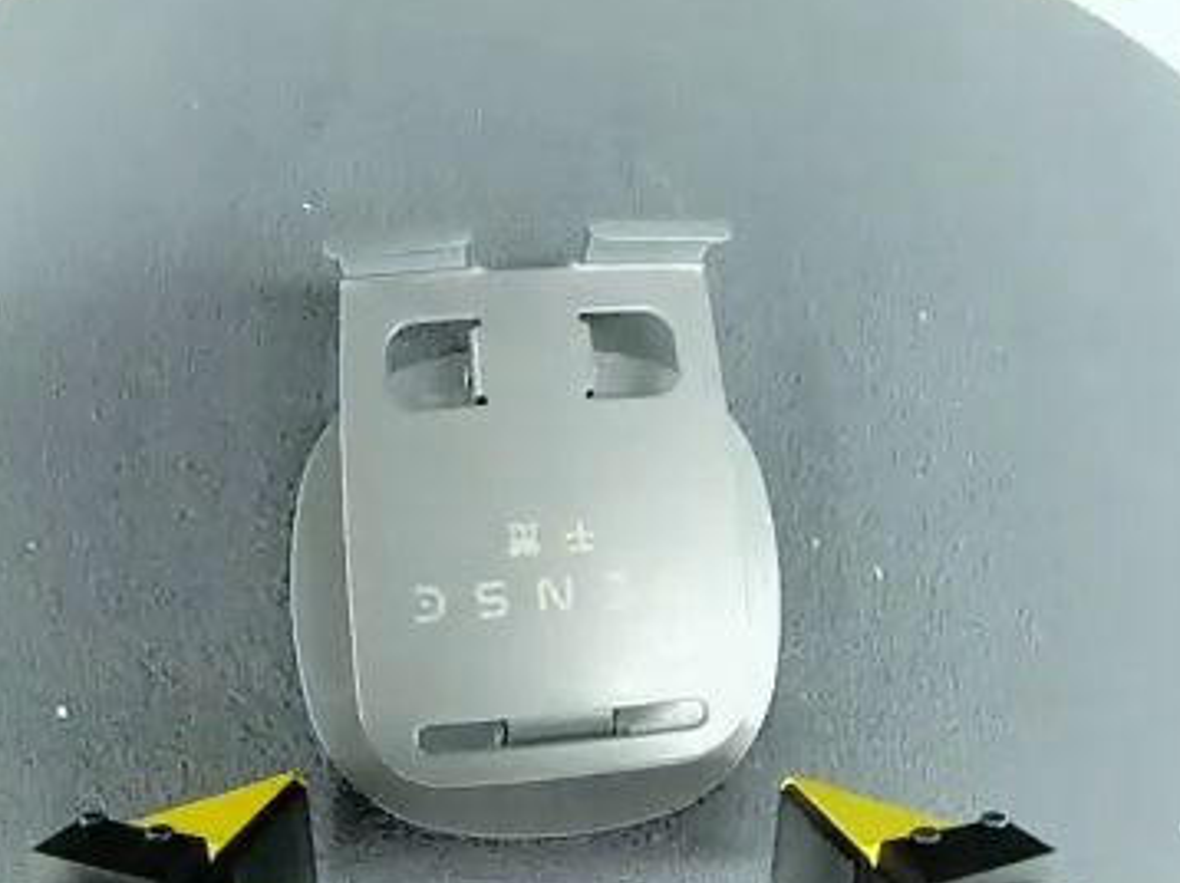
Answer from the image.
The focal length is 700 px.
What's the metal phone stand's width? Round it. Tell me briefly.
Around 0.08 m across.
